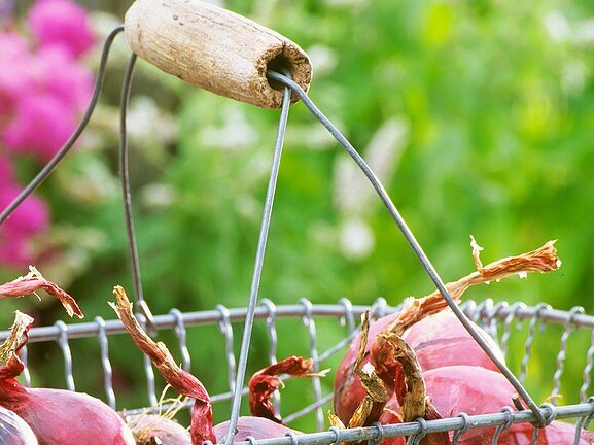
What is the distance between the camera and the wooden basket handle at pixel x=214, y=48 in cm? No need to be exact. 90cm
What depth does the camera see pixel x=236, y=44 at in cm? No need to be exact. 89cm
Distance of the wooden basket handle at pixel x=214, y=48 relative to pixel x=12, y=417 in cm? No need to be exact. 18cm
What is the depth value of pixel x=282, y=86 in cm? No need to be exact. 89cm
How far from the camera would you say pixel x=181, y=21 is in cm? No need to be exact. 92cm
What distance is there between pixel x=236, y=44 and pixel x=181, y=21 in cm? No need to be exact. 4cm
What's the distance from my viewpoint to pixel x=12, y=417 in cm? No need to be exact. 87cm
